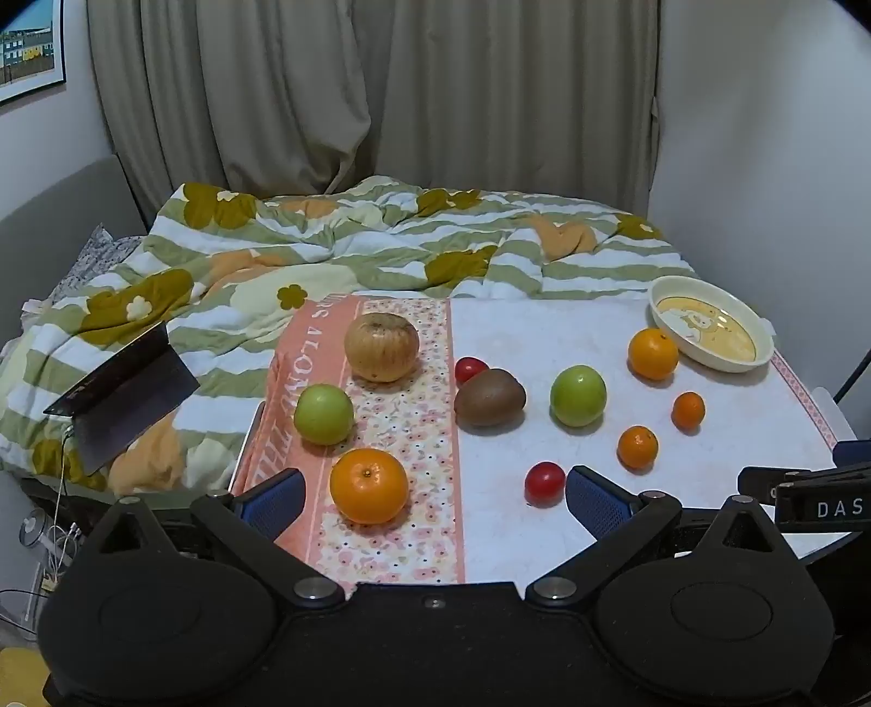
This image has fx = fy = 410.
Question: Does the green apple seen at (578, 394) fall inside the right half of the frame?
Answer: yes

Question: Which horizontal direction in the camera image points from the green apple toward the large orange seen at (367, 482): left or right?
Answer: left

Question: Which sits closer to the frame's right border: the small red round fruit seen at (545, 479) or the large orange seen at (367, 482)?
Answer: the small red round fruit

